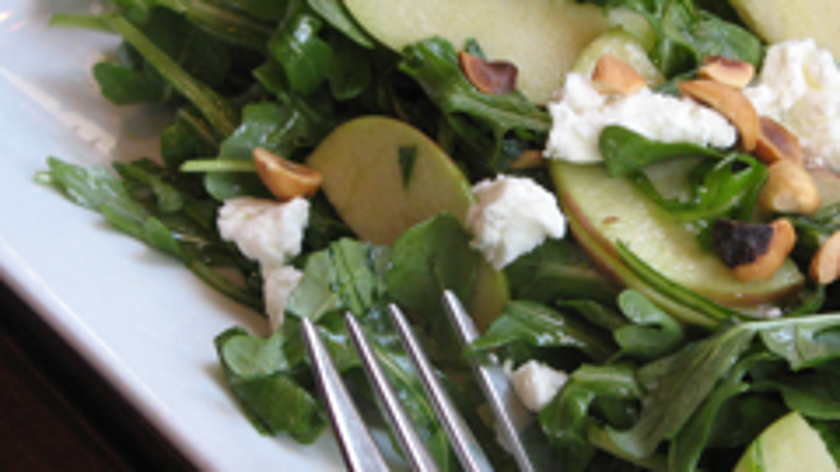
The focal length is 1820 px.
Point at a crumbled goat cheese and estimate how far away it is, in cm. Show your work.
Location: (628, 113)
Opposite edges: (554, 120), (736, 131)
Size in pixels = √((736 - 554)² + (131 - 120)²) = 182 px
True size ≈ 2.7 cm
Depth = focal length × true size / size in pixels = 1820 × 2.7 / 182 = 27.0 cm
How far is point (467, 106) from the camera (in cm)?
27.6
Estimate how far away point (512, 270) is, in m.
0.275
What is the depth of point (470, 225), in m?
0.271
